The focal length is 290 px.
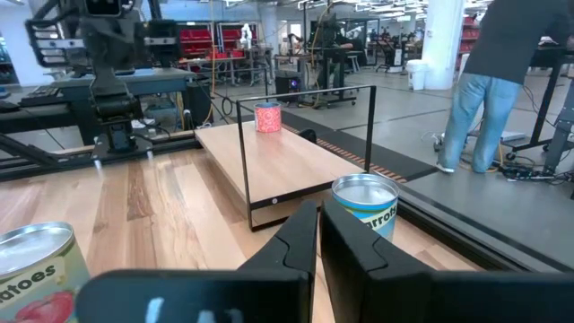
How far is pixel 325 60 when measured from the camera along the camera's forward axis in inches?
178.99

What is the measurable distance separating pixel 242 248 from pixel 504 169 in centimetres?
293.9

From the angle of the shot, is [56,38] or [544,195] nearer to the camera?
[56,38]

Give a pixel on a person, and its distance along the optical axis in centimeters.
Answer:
(502, 73), 196.8 centimeters

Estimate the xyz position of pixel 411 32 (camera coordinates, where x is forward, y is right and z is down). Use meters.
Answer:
(4.911, 2.074, -2.224)

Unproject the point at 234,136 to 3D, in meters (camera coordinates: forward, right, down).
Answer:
(0.663, -0.126, -0.060)

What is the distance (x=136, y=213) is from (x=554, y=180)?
10.131ft

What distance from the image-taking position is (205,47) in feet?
14.251

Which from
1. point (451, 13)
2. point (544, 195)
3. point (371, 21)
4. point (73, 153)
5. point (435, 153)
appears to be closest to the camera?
point (73, 153)

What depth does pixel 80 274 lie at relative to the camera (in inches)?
9.81

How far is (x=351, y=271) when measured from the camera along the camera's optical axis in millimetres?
70

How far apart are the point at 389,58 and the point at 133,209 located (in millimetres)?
5340

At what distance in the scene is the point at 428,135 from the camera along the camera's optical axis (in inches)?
131.33

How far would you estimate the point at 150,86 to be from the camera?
1.190 m

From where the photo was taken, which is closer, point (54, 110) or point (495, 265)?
point (495, 265)

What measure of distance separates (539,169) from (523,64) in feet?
3.855

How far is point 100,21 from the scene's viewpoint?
387 millimetres

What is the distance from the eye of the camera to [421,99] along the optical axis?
4.624m
